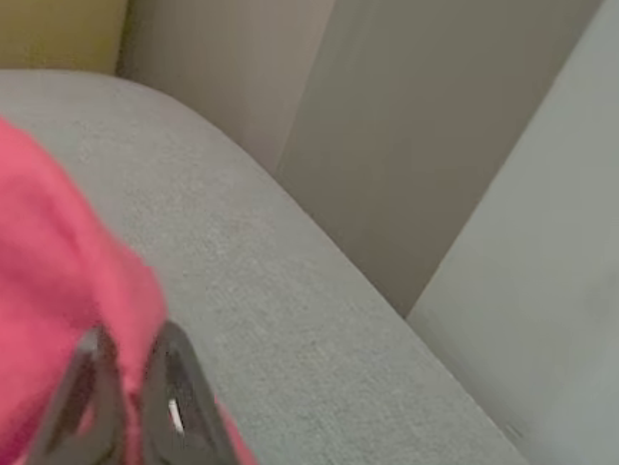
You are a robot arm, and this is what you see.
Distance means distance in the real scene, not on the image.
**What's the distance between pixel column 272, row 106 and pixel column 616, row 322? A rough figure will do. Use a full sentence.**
The vector from pixel column 272, row 106 to pixel column 616, row 322 has a length of 29 centimetres.

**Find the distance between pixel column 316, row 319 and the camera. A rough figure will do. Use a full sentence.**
The camera's distance to pixel column 316, row 319 comes out to 31 centimetres.

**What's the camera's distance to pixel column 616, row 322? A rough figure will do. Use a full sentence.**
From where the picture was taken, pixel column 616, row 322 is about 55 centimetres away.

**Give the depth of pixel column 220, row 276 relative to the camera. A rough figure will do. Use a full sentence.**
Measured from the camera, pixel column 220, row 276 is 31 centimetres away.

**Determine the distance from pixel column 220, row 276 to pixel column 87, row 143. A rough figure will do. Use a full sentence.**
The distance separating pixel column 220, row 276 and pixel column 87, row 143 is roughly 11 centimetres.

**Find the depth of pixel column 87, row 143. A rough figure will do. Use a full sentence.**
Along the camera's viewing axis, pixel column 87, row 143 is 35 centimetres out.

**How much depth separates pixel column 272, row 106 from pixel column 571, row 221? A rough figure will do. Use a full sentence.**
The camera's distance to pixel column 571, row 221 is greater than its distance to pixel column 272, row 106 by 13 centimetres.

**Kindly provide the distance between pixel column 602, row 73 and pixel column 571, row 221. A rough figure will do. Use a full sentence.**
The Euclidean distance from pixel column 602, row 73 to pixel column 571, row 221 measures 10 centimetres.

